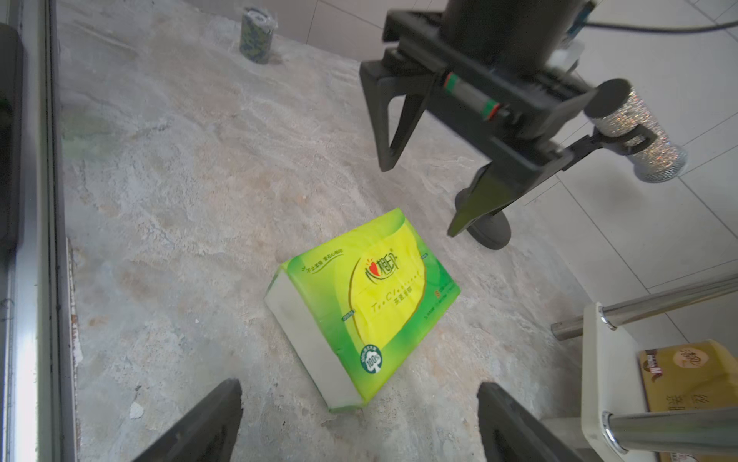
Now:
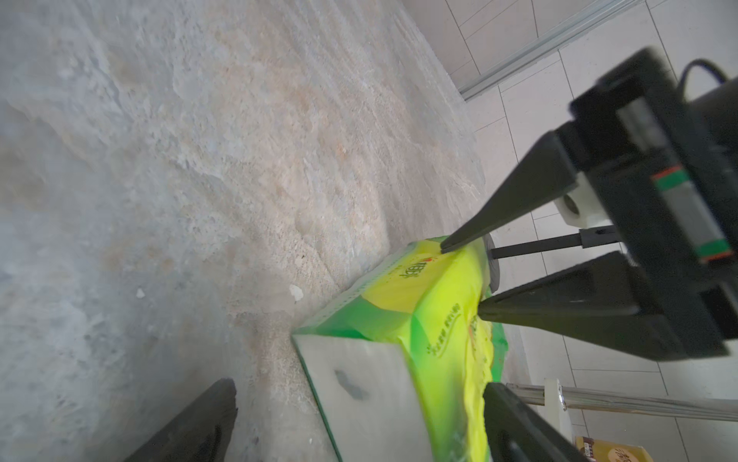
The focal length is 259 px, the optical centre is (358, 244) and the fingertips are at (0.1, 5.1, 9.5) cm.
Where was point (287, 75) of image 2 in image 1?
[250, 172]
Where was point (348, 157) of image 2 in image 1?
[308, 200]
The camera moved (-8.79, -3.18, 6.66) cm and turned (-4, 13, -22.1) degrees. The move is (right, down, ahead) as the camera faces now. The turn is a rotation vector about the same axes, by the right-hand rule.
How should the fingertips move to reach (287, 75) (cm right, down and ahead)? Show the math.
Match in image 1: (250, 172)
Lens distortion: small
Corrected for the turn = (250, 172) rotated by (4, -13, 22.1) degrees = (216, 89)
Shift in x = 216 - 287 = -71 px
Pixels from centre = 216 - 358 = -142 px
Depth = (focal length * move right - pixels from centre * move ahead) / shift = (259 * (-8.79) - (-142) * 6.66) / (-71) = (-2276.61 - (-945.72)) / (-71) = -1330.89 / (-71) = 18.7 cm
Right of the camera: about -5.1 cm
Down from the camera: about -11.4 cm
From the fingertips = (right, down, depth) - fingertips = (-5.1, -11.4, 18.7) - (0.1, 5.1, 9.5) = (-5.2, -16.5, 9.2) cm
Between the fingers? no
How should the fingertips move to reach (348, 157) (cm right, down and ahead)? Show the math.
Match in image 1: (308, 200)
Lens distortion: small
Corrected for the turn = (308, 200) rotated by (4, -13, 22.1) degrees = (270, 149)
Shift in x = 270 - 348 = -78 px
Pixels from centre = 270 - 358 = -88 px
Depth = (focal length * move right - pixels from centre * move ahead) / shift = (259 * (-8.79) - (-88) * 6.66) / (-78) = (-2276.61 - (-586.08)) / (-78) = -1690.53 / (-78) = 21.7 cm
Right of the camera: about -0.9 cm
Down from the camera: about -6.8 cm
From the fingertips = (right, down, depth) - fingertips = (-0.9, -6.8, 21.7) - (0.1, 5.1, 9.5) = (-1.0, -11.9, 12.2) cm
Between the fingers? no
